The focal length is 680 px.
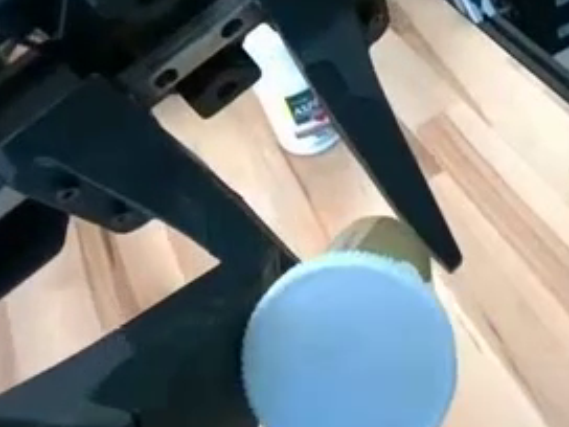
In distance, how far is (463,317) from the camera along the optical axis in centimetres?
36.5

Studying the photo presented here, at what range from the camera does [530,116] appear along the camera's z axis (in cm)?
43.3

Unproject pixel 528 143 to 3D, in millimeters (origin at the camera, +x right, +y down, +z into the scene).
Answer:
(157, -45, 419)

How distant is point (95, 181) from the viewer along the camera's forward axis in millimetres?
147

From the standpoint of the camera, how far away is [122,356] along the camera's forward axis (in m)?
0.07

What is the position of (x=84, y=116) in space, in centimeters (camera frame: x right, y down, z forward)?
(-4.1, -2.0, 14.5)

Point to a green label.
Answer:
(306,105)

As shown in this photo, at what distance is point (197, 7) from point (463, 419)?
0.25m

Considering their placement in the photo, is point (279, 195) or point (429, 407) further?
point (279, 195)

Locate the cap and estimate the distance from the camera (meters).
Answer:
[350, 358], 0.083 meters

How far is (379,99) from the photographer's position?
0.466 feet

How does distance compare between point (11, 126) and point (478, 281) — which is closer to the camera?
point (11, 126)

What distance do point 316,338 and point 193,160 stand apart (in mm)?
74

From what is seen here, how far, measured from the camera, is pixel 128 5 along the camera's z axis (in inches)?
5.91

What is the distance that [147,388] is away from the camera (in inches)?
2.61

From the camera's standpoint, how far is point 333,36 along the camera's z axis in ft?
0.47

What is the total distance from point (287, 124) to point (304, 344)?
381mm

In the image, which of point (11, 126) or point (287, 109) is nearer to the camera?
point (11, 126)
